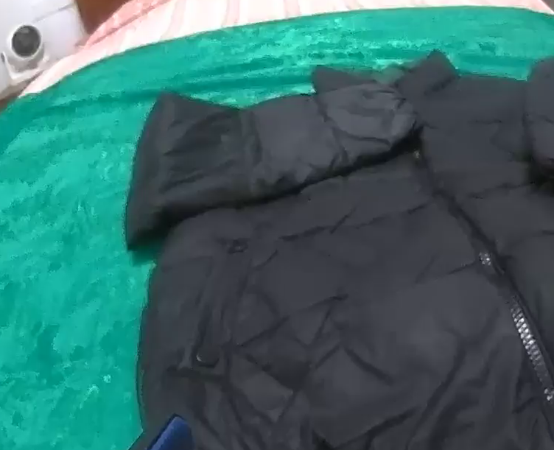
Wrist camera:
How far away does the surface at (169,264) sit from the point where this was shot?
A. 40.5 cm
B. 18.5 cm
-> A. 40.5 cm
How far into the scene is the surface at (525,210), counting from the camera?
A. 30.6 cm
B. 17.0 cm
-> A. 30.6 cm
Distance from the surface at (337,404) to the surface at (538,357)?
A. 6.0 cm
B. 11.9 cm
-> B. 11.9 cm
